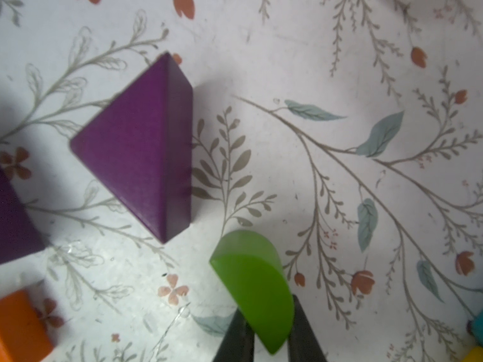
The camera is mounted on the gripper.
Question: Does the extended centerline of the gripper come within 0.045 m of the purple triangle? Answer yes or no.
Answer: No

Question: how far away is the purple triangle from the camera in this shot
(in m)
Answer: 0.066 m

